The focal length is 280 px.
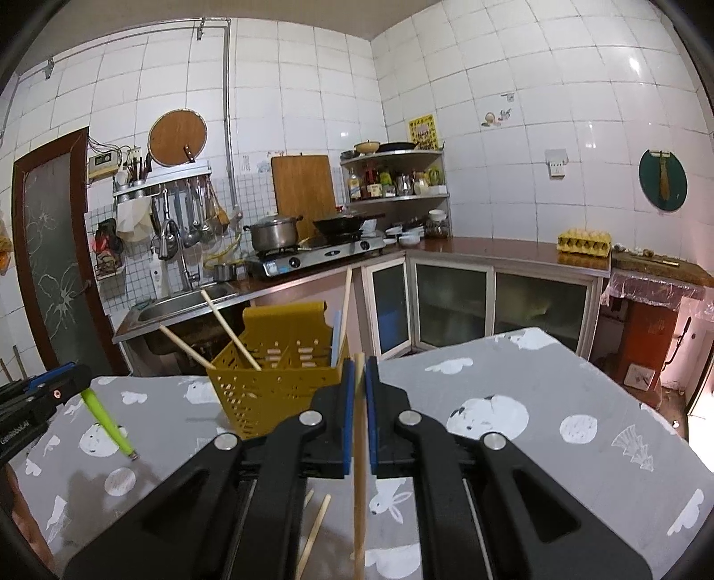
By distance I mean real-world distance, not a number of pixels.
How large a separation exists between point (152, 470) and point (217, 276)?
1.308 m

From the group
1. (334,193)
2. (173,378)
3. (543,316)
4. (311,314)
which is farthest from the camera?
(334,193)

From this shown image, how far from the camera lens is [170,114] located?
3.497 ft

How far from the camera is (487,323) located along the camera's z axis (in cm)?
125.7

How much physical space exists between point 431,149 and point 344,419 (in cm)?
200.9

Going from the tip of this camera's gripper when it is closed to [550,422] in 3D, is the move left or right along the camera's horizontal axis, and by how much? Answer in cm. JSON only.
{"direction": "right", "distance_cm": 24.3}

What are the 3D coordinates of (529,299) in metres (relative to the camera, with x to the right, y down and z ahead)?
(0.778, 0.027, 1.082)

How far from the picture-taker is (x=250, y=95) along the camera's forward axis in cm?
135.4

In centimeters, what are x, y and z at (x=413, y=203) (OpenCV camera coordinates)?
(42.4, -68.6, 200.5)

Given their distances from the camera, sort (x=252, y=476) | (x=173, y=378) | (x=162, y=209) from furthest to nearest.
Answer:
1. (x=162, y=209)
2. (x=173, y=378)
3. (x=252, y=476)

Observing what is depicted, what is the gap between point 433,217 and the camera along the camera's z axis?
1.853 metres

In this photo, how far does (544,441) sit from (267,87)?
6.983 ft

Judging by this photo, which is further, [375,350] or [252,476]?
[375,350]

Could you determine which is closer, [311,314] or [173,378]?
[311,314]

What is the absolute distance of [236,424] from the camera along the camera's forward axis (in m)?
0.285

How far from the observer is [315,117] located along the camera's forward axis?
5.503 feet

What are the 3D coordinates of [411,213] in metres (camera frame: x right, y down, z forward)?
(0.417, -0.617, 2.057)

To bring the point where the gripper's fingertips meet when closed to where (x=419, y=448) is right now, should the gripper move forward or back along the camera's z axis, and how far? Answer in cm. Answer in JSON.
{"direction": "back", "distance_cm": 6.2}

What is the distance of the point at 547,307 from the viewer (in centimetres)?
101.7

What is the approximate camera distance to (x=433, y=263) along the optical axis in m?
1.441

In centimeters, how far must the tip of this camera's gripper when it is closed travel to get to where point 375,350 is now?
145.2

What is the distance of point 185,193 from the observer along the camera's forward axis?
1230 millimetres

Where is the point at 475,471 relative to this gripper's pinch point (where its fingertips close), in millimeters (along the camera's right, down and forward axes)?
(34, 16, -66)

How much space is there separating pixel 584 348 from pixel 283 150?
1.997 metres

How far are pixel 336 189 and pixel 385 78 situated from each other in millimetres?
1200

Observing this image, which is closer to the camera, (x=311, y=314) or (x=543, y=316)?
(x=311, y=314)

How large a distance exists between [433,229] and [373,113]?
1.145 meters
